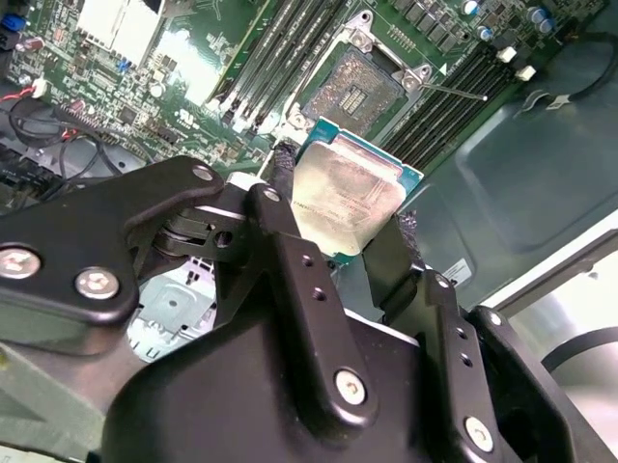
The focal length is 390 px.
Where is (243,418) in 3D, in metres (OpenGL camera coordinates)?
(-0.009, -0.028, -0.057)

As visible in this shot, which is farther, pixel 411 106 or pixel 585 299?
pixel 585 299

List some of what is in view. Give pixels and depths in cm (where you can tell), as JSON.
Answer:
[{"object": "cpu", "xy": [349, 198], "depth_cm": 14.3}, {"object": "thin wire locking lever", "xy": [454, 92]}]

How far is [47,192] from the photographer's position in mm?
263

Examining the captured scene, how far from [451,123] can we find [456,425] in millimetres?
263

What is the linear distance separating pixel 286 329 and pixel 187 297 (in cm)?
23.9

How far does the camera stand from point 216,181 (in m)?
0.104

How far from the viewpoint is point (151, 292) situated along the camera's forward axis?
0.291 m

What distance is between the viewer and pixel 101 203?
0.251 ft

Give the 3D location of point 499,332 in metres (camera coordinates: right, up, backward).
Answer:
(0.053, -0.028, -0.105)

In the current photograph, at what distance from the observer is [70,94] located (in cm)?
28.7

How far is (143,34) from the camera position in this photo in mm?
254

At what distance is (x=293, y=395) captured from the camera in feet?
0.209

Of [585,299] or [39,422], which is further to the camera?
[585,299]

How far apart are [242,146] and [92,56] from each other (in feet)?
0.401

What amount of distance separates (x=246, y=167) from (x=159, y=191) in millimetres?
234

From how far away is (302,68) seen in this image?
26.9 centimetres

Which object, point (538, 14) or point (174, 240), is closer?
point (174, 240)
